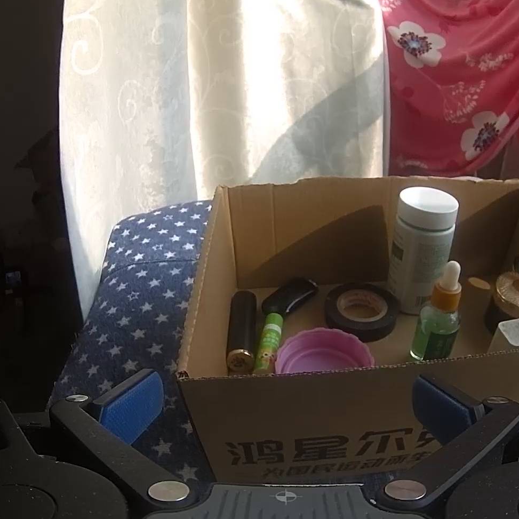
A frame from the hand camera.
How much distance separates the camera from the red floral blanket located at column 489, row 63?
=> ~97.7 centimeters
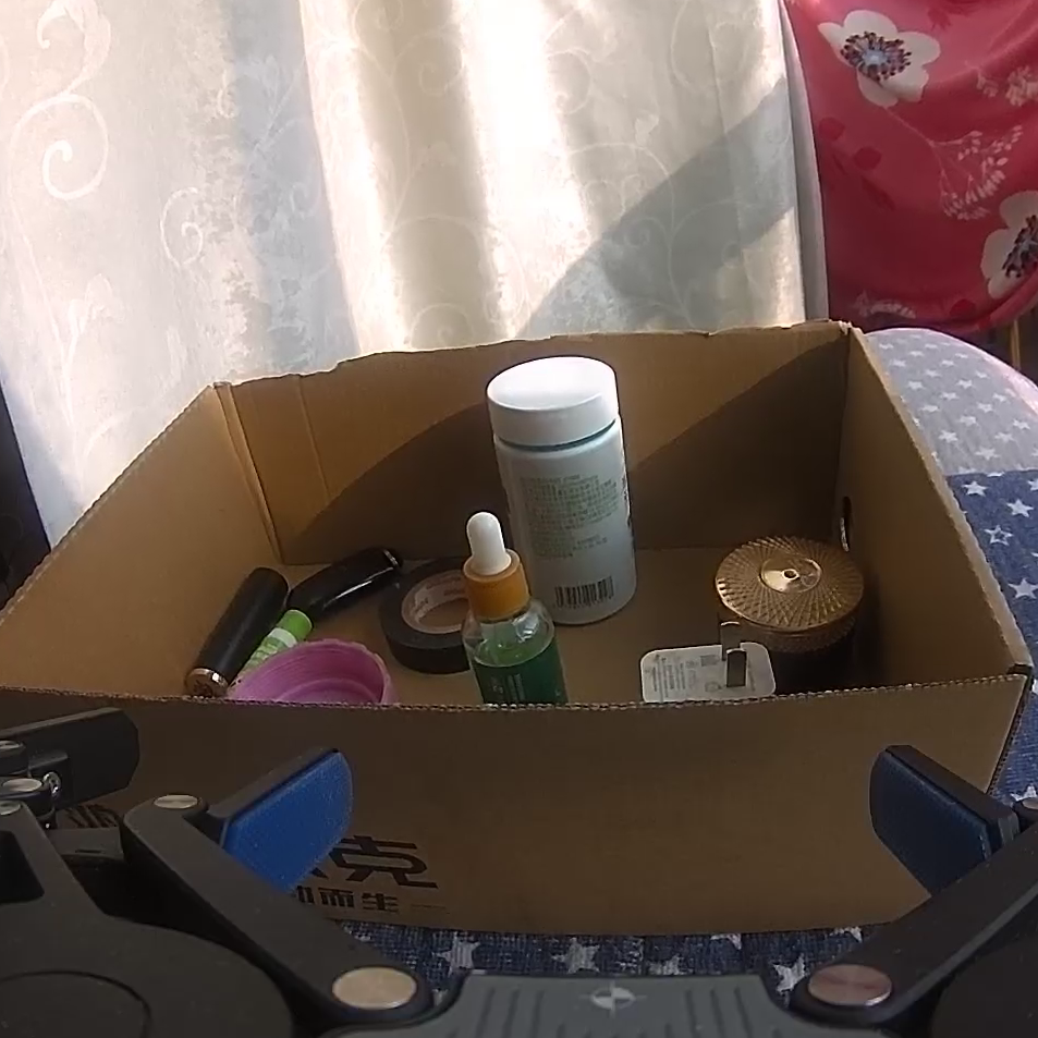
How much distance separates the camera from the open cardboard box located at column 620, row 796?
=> ~18.6 centimeters
